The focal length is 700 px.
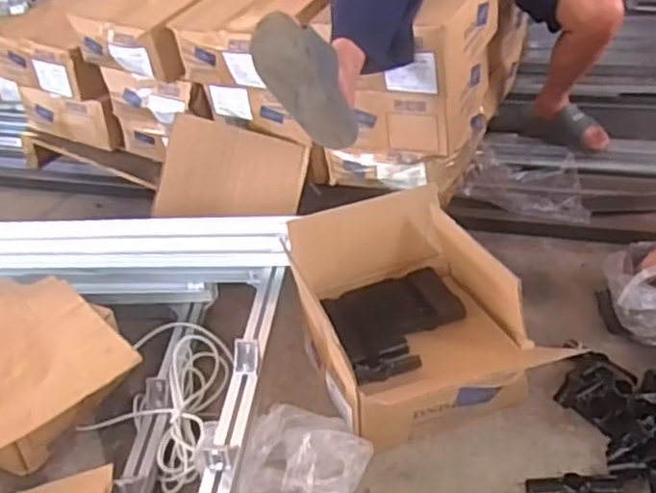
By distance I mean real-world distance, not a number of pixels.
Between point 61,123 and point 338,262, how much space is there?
3.171 feet

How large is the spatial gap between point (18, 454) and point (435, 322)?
71.3cm

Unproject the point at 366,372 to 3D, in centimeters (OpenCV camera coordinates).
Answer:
(6.3, 20.3, 113.3)

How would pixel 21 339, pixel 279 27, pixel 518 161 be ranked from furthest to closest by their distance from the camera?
1. pixel 518 161
2. pixel 21 339
3. pixel 279 27

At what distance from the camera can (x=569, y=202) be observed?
1573mm

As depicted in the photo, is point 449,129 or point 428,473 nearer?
point 428,473

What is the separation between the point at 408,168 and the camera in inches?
56.96

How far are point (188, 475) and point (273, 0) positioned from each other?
39.52 inches

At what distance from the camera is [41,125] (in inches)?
73.54

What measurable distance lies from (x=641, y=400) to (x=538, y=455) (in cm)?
17.4

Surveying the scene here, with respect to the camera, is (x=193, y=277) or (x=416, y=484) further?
(x=193, y=277)

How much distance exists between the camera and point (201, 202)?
5.038 ft

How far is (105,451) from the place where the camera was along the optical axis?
115.3 centimetres

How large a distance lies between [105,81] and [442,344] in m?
1.072

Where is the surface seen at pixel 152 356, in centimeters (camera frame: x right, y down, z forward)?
(-33.2, 20.8, 132.5)

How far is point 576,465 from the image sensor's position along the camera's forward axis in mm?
1041

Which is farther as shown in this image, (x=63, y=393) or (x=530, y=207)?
(x=530, y=207)

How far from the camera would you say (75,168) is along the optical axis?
74.93 inches

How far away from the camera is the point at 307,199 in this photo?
1.759 m

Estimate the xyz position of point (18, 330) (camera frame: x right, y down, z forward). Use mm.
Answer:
(-545, 148, 1234)

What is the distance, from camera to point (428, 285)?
1.297m

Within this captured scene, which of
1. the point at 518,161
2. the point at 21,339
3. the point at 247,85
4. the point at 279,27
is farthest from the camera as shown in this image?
the point at 518,161

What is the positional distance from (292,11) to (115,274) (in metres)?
0.654
